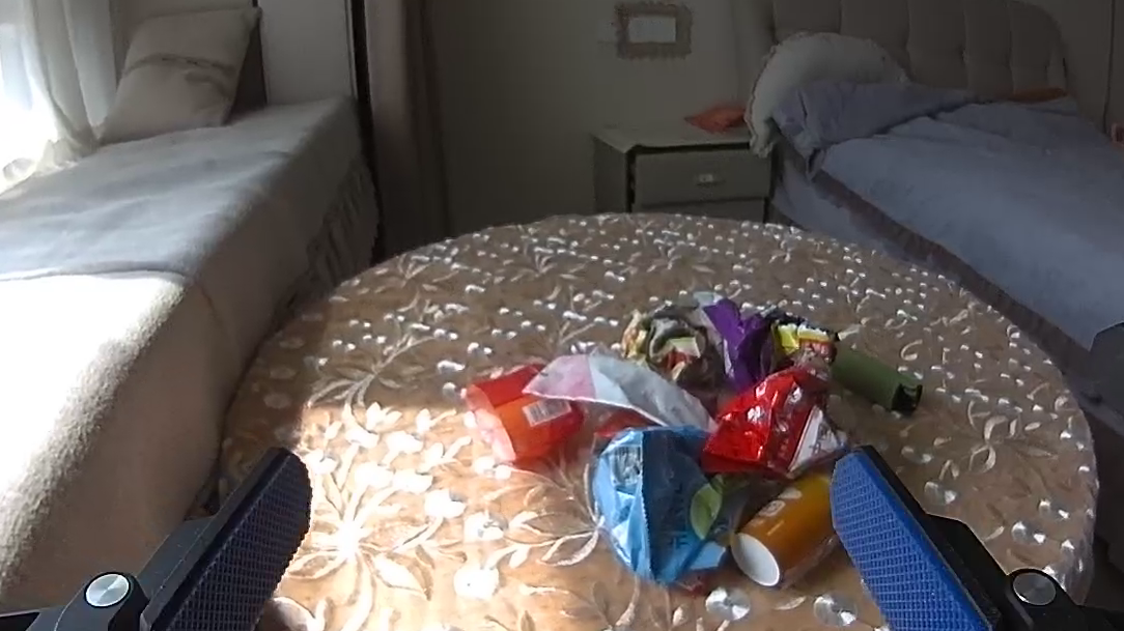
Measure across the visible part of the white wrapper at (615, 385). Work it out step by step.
True size ≈ 11.0 cm
Edges: (541, 369), (699, 404)
Apparent size = √((699 − 541)² + (404 − 369)²) = 162 px
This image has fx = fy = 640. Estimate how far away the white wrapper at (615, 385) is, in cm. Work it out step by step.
Distance from the camera = focal length × true size ÷ apparent size = 640 × 11.0 ÷ 162 = 43.5 cm
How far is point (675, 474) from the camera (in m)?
0.32
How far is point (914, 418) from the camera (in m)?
0.44
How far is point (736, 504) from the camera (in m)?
0.33
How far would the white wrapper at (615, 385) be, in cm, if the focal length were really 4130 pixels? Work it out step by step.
Distance from the camera = focal length × true size ÷ apparent size = 4130 × 11.0 ÷ 162 = 280.4 cm
